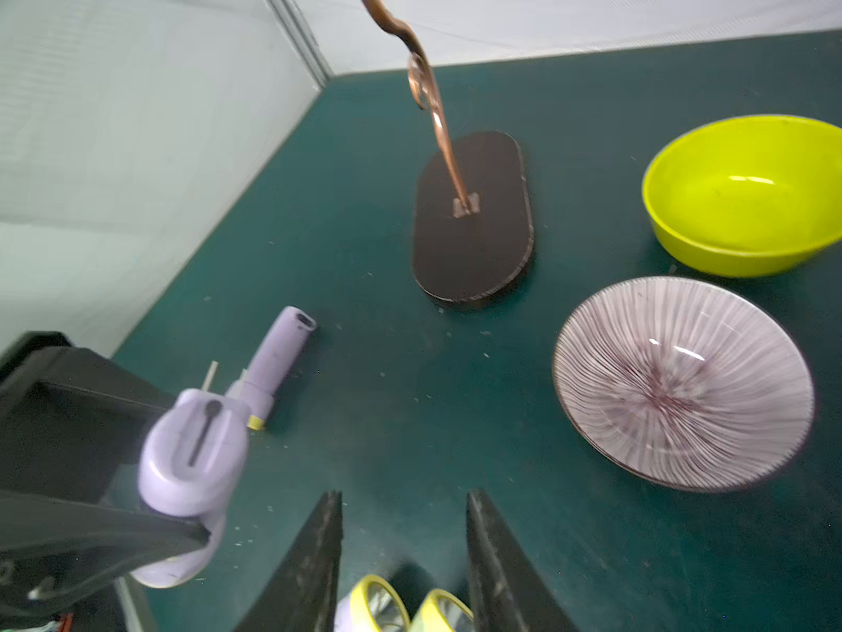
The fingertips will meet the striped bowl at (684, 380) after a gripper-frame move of 7.3 inches right, 2.1 inches down and 4.9 inches forward.
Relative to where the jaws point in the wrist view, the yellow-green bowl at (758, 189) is 1.6 inches up.
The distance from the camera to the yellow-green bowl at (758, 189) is 10.7 inches.
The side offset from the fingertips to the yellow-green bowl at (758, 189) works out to 10.9 inches right.
